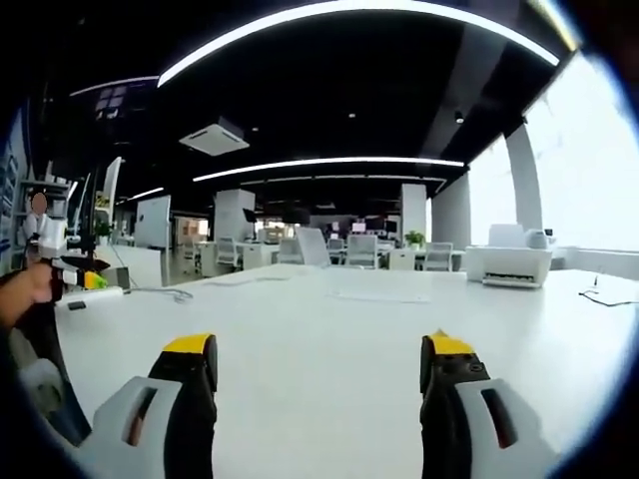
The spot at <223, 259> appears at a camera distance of 376.7 centimetres.
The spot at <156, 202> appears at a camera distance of 195.5 centimetres.
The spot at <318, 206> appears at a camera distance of 538.4 centimetres.
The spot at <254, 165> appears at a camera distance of 418.5 centimetres.
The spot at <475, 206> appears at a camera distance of 332.4 centimetres.
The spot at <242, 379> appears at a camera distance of 18.4 centimetres.
